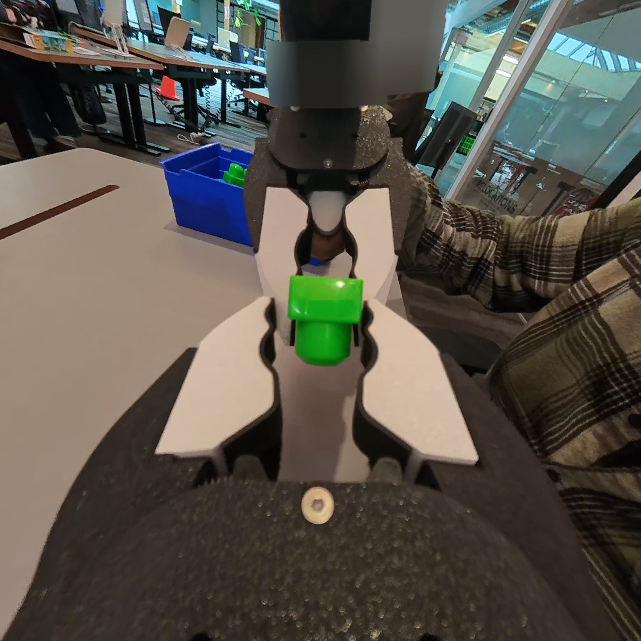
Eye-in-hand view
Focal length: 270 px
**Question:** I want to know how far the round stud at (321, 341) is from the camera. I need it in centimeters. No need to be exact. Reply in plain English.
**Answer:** The distance between the lens and the round stud at (321, 341) is 12 centimeters.

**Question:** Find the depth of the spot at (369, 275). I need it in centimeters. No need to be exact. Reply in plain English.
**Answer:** From the lens, the spot at (369, 275) is about 15 centimeters away.

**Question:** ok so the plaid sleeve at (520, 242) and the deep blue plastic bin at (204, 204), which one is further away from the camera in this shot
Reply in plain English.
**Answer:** Of the plaid sleeve at (520, 242) and the deep blue plastic bin at (204, 204), the one sitting further away is the deep blue plastic bin.

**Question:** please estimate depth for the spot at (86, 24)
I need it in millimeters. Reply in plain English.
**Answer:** In camera coordinates, the spot at (86, 24) has a depth of 2423 millimeters.

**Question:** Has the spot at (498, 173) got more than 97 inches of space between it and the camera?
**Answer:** Yes

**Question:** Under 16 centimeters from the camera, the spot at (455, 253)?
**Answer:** No

